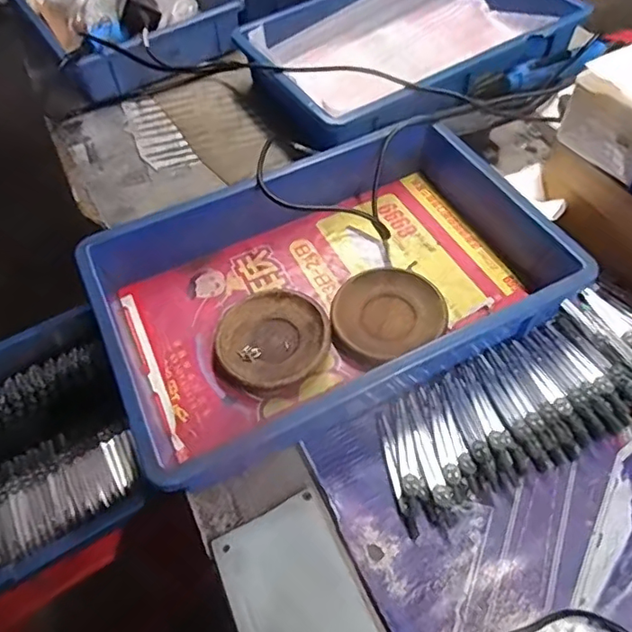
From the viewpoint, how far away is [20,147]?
1.739 meters

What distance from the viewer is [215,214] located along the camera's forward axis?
1.962 ft

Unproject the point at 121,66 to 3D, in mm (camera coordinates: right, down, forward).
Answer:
(-281, -362, 789)

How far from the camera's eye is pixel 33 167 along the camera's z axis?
1.718 m

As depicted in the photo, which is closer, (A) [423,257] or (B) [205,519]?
(B) [205,519]

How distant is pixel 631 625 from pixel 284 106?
0.647 metres

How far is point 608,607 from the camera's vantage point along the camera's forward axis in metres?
0.410

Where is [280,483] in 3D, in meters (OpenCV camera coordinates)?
(-0.031, 0.147, 0.478)

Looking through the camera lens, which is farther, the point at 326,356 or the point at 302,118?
the point at 302,118

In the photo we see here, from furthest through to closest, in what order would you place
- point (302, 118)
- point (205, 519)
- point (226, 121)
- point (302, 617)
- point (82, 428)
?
point (226, 121) → point (302, 118) → point (82, 428) → point (205, 519) → point (302, 617)

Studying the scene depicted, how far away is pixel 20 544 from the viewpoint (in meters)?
0.579

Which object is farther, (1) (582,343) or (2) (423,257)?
(2) (423,257)

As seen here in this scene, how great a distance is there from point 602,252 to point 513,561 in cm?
33.3

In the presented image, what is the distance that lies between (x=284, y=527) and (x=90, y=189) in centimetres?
50.3

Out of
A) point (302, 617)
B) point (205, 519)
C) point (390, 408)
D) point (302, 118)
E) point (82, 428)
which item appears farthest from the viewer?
point (302, 118)

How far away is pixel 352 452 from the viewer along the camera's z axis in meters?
0.491

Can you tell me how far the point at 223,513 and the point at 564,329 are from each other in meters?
0.367

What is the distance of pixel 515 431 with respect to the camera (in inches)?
18.47

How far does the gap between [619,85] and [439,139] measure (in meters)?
0.200

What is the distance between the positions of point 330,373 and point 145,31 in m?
0.581

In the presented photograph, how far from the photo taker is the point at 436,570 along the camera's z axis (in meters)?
0.432

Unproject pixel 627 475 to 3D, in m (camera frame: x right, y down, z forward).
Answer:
(0.265, 0.136, 0.465)

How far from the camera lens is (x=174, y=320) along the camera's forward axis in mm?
575
